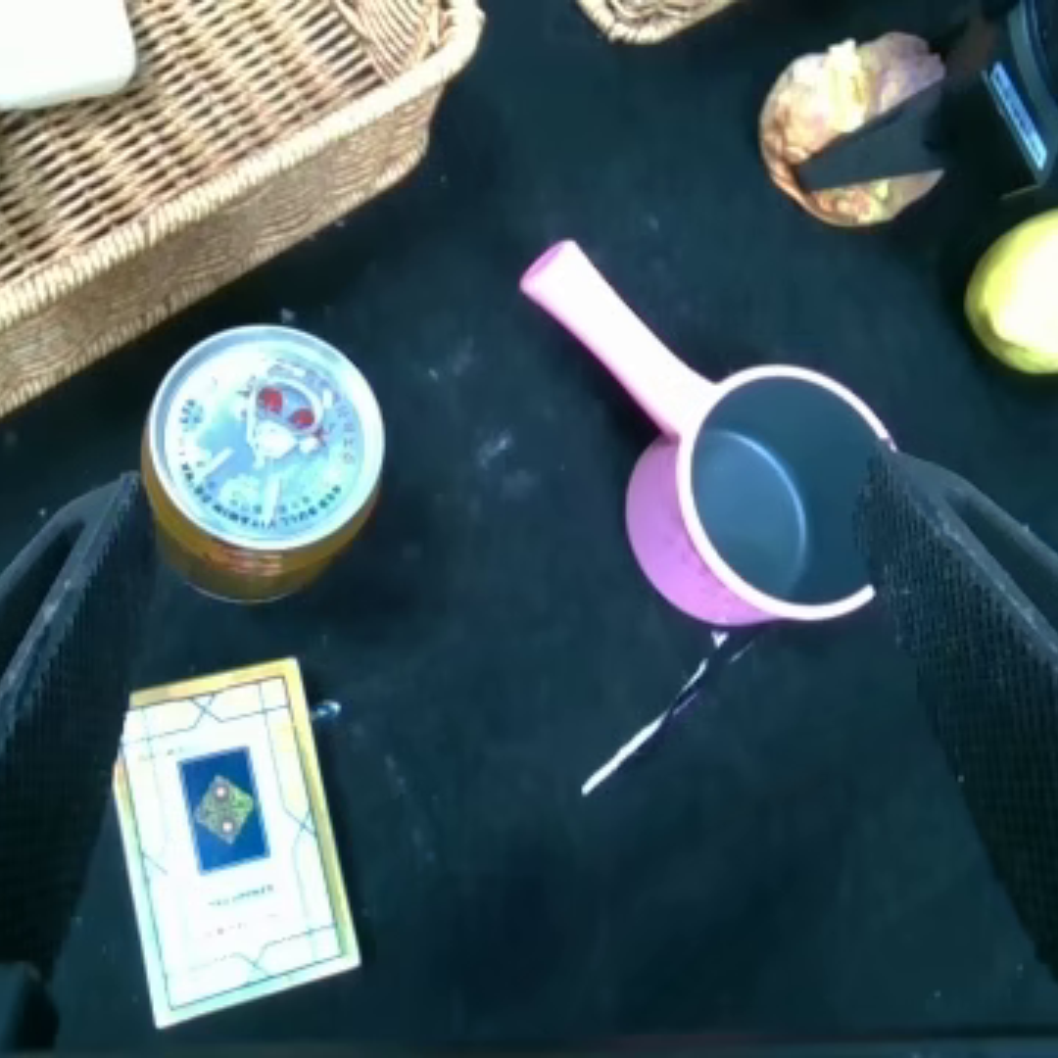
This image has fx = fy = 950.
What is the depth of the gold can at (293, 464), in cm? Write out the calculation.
Actual size ~ 6.0 cm
Edge pixels: (142, 464), (380, 464)
Apparent size = 380 - 142 = 238 px
Distance from the camera = focal length * actual size / apparent size = 950 * 6.0 / 238 = 23.9 cm
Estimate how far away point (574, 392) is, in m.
0.361
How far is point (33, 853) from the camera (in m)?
0.083
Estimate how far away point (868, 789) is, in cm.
35.8
